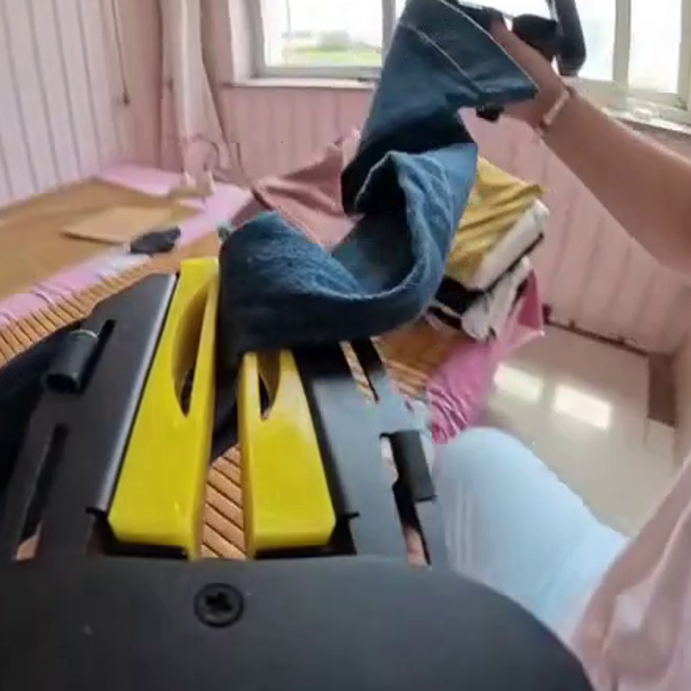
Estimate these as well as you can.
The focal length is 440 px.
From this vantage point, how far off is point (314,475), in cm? 7.6 centimeters.
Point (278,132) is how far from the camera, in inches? 89.0 inches.
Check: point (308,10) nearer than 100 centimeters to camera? No.
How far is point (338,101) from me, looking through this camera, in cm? 202.6 centimeters.
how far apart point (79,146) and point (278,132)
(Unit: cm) 115.7 centimeters.
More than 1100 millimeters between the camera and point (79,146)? Yes.
